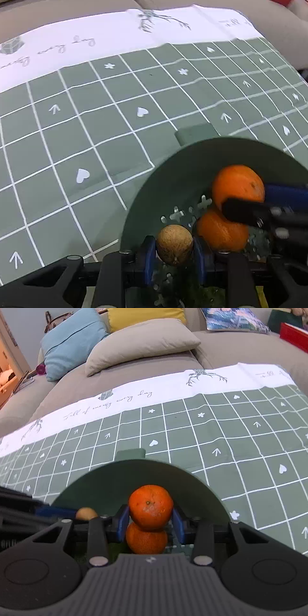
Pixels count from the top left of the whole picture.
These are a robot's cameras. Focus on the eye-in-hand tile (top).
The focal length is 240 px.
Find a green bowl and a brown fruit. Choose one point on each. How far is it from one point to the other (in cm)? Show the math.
Green bowl: at (151, 189), depth ≈ 16.0 cm
Brown fruit: at (174, 243), depth ≈ 13.9 cm
Gap across the image ≈ 3.6 cm
Depth gap = 16.0 − 13.9 = 2.1 cm
Total distance = √(gap across the image² + depth gap²) = √(3.6² + 2.1²) = 4.2 cm
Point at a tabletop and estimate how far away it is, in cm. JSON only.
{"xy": [47, 150], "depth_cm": 22.4}
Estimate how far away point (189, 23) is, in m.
0.404
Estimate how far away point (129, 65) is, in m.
0.307
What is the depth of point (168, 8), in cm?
43.6
